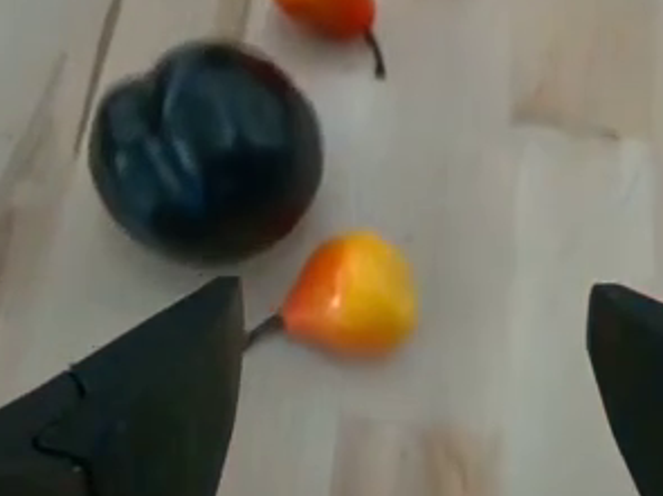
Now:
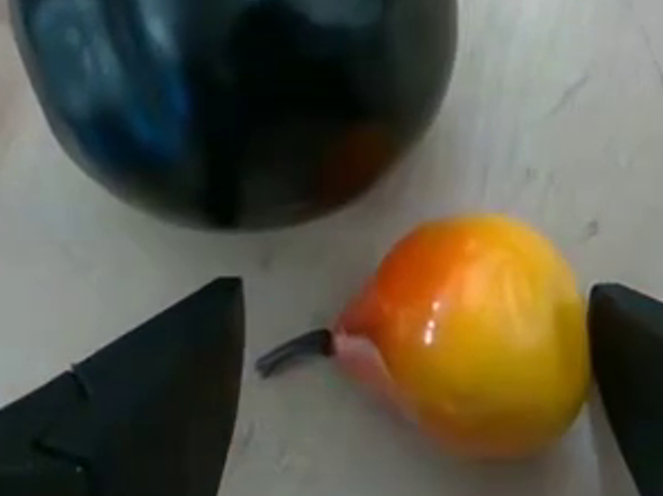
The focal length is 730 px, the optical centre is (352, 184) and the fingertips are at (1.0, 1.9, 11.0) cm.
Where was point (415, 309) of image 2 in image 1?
[326, 285]
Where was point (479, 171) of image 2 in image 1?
[344, 212]
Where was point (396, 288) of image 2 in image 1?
[314, 277]
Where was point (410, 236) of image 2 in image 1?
[317, 249]
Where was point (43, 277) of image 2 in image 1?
[96, 323]
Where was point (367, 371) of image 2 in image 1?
[304, 327]
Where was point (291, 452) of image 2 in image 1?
[270, 381]
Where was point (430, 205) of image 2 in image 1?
[323, 232]
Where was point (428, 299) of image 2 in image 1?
[333, 278]
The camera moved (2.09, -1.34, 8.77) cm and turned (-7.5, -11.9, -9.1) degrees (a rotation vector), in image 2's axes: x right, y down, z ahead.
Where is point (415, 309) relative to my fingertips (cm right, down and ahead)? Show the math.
Same point in image 1: (326, 285)
Lens distortion: small
With the camera's turn undone = (326, 285) rotated by (7.5, 11.9, 9.1) degrees = (470, 196)
Parallax in y = 196 - 309 = -113 px
Pixels from centre = 196 - 184 = 12 px
Depth = (focal length * move down - pixels from centre * move ahead) / parallax = (730 * (-1.34) - 12 * 8.77) / (-113) = (-978.2 - 105.24) / (-113) = -1083.44 / (-113) = 9.6 cm
Right of the camera = (x - centre x) * depth / focal length = (415 - 352) * 9.6 / 730 = 0.8 cm
Down from the camera = (y - centre y) * depth / focal length = (309 - 184) * 9.6 / 730 = 1.6 cm
From the fingertips = (right, down, depth) - fingertips = (0.8, 1.6, 9.6) - (1.0, 1.9, 11.0) = (-0.2, -0.3, -1.4) cm
If I closed now, would that point be between the fingertips? yes
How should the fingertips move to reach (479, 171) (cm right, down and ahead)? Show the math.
Same point in image 1: (344, 212)
Lens distortion: small
With the camera's turn undone = (344, 212) rotated by (7.5, 11.9, 9.1) degrees = (501, 127)
Parallax in y = 127 - 171 = -44 px
Pixels from centre = 127 - 184 = -57 px
Depth = (focal length * move down - pixels from centre * move ahead) / parallax = (730 * (-1.34) - (-57) * 8.77) / (-44) = (-978.2 - (-499.89)) / (-44) = -478.31 / (-44) = 10.9 cm
Right of the camera = (x - centre x) * depth / focal length = (479 - 352) * 10.9 / 730 = 1.9 cm
Down from the camera = (y - centre y) * depth / focal length = (171 - 184) * 10.9 / 730 = -0.2 cm
From the fingertips = (right, down, depth) - fingertips = (1.9, -0.2, 10.9) - (1.0, 1.9, 11.0) = (0.9, -2.1, -0.1) cm
If I closed now, would that point be between the fingertips? no
